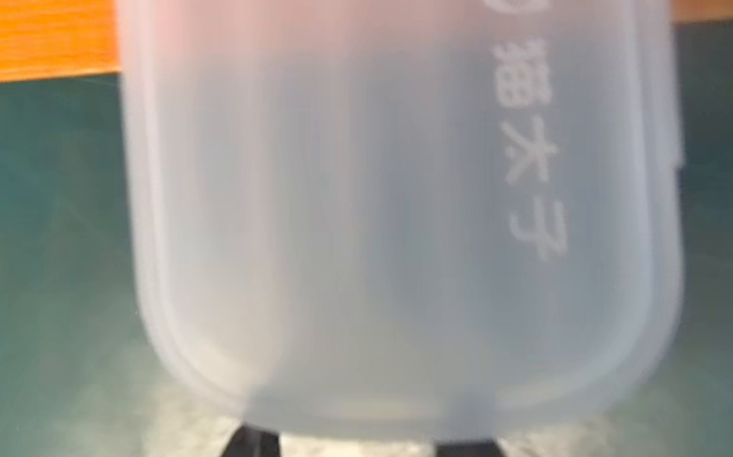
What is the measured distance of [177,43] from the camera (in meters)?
0.09

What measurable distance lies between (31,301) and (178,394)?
0.04 meters

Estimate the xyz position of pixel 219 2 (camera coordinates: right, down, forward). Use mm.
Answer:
(-22, -32, 92)

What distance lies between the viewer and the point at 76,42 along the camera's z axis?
0.357 feet

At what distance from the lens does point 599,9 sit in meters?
0.09

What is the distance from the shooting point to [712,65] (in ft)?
0.40

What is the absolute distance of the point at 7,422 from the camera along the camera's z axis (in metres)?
0.15

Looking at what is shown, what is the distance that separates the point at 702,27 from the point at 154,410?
0.434 ft

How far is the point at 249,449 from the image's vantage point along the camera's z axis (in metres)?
0.09

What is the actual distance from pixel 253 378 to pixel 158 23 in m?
0.05

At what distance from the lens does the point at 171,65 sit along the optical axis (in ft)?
0.31

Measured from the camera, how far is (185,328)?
0.323 ft

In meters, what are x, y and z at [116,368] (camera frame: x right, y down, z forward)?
(-0.054, 0.027, 0.142)

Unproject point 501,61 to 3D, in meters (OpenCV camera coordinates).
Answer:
(0.019, -0.023, 0.090)

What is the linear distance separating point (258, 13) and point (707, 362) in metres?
0.10

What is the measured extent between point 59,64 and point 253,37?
4.2 cm

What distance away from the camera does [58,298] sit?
14.0 cm
